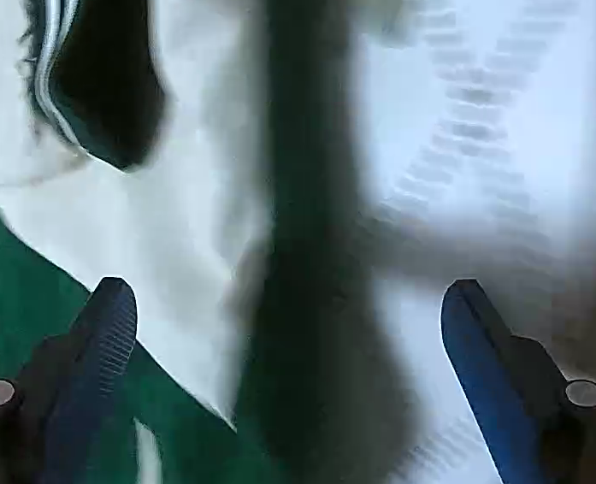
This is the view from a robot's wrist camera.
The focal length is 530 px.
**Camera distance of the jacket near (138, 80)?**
14.9 cm

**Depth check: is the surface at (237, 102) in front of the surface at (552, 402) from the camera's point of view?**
no

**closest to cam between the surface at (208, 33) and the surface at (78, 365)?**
the surface at (78, 365)

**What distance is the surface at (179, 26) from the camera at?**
11.6 cm

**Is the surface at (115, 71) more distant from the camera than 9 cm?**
yes

